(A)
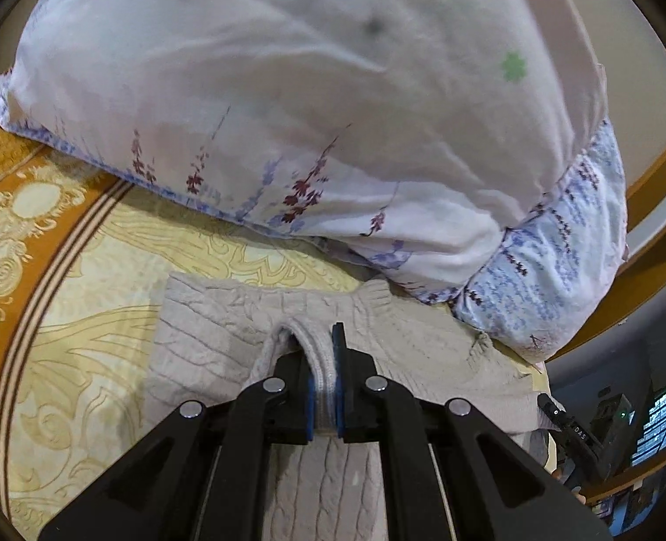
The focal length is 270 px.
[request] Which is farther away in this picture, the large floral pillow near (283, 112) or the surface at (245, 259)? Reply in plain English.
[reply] Given the large floral pillow near (283, 112) and the surface at (245, 259), the farther one from the lens is the surface at (245, 259).
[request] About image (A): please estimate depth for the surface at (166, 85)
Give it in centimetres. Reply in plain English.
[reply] From the lens, the surface at (166, 85) is about 8.1 cm away.
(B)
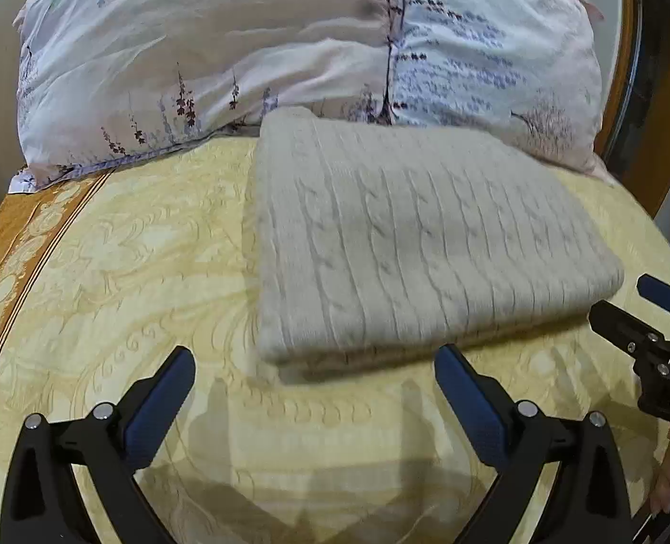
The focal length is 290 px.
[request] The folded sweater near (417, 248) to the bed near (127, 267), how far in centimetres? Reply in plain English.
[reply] The segment joining the folded sweater near (417, 248) and the bed near (127, 267) has a length of 18.5 cm.
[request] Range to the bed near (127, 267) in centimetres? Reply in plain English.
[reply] Measured from the camera, the bed near (127, 267) is 16.5 cm away.
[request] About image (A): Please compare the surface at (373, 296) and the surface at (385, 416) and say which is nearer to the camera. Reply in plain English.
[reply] Looking at the surface at (373, 296) and the surface at (385, 416), the camera sits closer to the surface at (385, 416).
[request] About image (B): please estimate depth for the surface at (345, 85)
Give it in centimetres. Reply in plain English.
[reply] The range from the camera to the surface at (345, 85) is 26.7 cm.
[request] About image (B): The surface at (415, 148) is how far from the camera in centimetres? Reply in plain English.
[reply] The surface at (415, 148) lies at roughly 18.2 cm from the camera.
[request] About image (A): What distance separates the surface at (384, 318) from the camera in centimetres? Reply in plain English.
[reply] The z-distance from the camera to the surface at (384, 318) is 21.4 cm.
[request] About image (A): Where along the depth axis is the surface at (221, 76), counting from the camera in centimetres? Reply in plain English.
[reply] The surface at (221, 76) has a depth from the camera of 8.5 cm.
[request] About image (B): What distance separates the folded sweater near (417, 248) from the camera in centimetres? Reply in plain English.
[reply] Seen from the camera, the folded sweater near (417, 248) lies at a depth of 14.0 cm.
